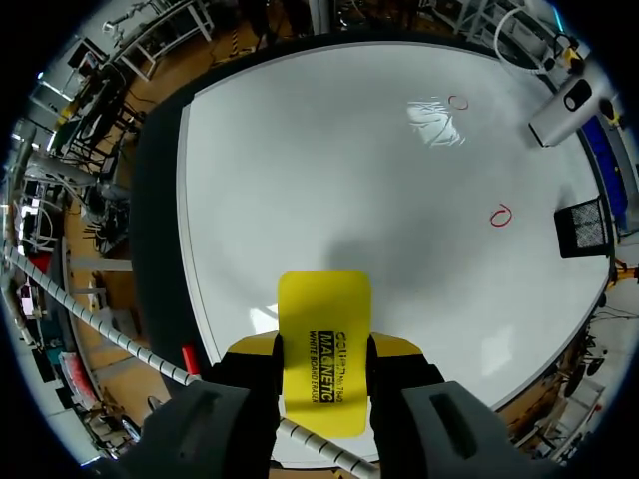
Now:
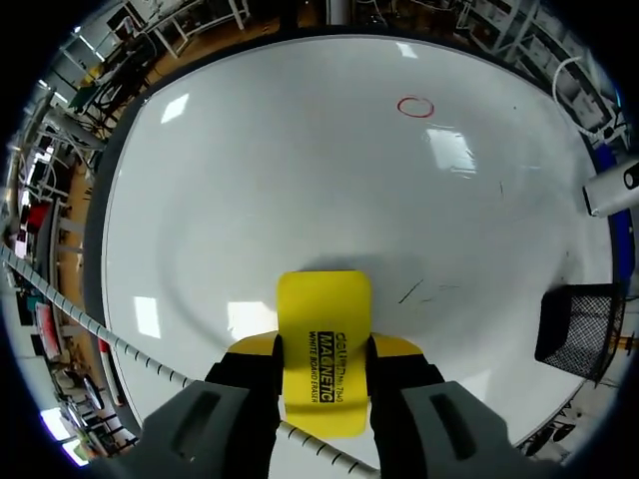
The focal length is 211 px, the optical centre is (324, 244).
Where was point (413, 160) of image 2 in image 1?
[470, 138]
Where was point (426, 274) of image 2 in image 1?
[495, 203]
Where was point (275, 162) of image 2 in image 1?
[395, 141]
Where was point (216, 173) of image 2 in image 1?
[347, 150]
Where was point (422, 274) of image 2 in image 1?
[494, 203]
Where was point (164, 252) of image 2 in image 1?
[308, 223]
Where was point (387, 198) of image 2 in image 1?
[466, 161]
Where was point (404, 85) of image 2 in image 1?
[445, 86]
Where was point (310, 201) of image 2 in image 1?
[428, 166]
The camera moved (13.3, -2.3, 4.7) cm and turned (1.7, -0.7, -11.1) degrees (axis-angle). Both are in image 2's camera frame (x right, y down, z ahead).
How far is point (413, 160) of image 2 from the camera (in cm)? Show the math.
Match in image 1: (470, 138)
Lens distortion: too large to triangulate
Estimated depth ≈ 14.0 cm
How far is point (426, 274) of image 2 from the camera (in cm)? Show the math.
Match in image 1: (495, 203)
Lens distortion: too large to triangulate
Estimated depth ≈ 12.8 cm
